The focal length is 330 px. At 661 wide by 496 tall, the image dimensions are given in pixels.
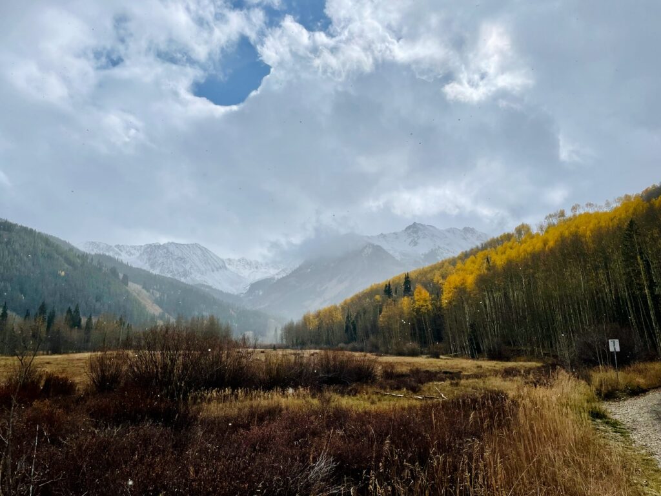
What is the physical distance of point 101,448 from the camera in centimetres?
469

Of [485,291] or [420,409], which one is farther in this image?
[485,291]

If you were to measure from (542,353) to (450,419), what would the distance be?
136 ft

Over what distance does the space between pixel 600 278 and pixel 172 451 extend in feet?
155

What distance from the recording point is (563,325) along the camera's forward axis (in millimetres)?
40719

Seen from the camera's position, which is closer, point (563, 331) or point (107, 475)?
point (107, 475)

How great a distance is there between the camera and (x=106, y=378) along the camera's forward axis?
12.4 m

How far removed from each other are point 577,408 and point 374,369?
1391 cm

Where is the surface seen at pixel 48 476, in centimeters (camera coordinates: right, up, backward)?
(-318, -258, -374)

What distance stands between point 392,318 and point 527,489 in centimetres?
7332

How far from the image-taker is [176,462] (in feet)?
14.4

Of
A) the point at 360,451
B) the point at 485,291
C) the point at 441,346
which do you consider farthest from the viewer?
the point at 441,346

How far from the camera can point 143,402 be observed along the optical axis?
802 cm

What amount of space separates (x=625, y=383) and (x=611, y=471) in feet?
48.8

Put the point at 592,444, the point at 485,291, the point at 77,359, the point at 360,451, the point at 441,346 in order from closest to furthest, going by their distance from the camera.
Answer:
1. the point at 360,451
2. the point at 592,444
3. the point at 77,359
4. the point at 485,291
5. the point at 441,346

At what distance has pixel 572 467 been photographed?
509 centimetres

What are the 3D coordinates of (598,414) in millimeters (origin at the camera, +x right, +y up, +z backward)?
(9205, -5704, -11375)

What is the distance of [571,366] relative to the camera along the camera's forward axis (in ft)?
83.1

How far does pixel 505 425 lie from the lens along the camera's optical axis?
7.49 m

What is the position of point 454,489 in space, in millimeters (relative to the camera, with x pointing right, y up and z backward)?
(1680, -3285, -4504)

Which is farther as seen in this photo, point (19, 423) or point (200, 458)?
point (19, 423)

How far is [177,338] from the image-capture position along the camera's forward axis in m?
12.7

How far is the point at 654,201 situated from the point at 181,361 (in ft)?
187
